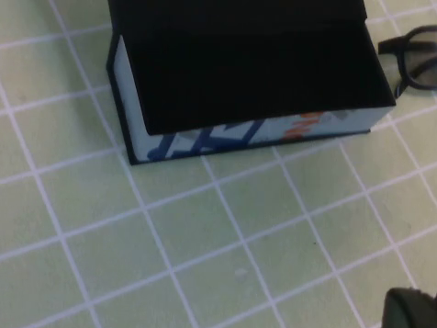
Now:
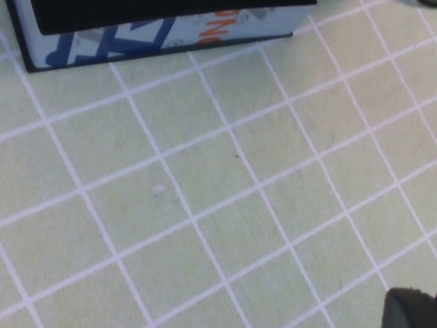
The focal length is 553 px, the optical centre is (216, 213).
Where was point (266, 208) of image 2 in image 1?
[343, 295]
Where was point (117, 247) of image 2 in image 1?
[201, 326]
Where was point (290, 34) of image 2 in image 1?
[368, 130]
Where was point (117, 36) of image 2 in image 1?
[211, 135]
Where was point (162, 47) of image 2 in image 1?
[249, 142]
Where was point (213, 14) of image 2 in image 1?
[298, 116]
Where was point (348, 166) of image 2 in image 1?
[425, 257]
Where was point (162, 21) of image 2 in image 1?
[252, 122]
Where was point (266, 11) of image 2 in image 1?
[347, 112]
